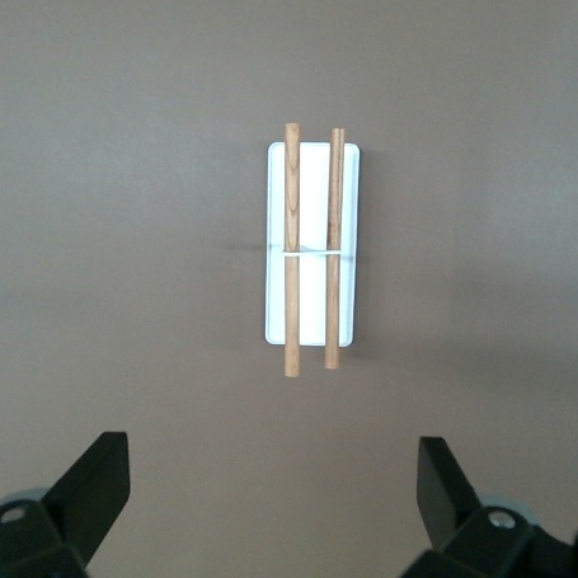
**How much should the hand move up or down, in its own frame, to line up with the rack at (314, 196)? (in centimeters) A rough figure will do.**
The gripper should go 12 cm up.

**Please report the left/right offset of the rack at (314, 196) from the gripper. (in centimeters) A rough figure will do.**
2 cm to the right, roughly.

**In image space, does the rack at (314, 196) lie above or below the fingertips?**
The rack at (314, 196) appears above the fingertips in the picture.

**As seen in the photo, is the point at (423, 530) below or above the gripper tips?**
The point at (423, 530) appears below the gripper tips in the photo.

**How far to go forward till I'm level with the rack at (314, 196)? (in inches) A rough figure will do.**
About 17 in.

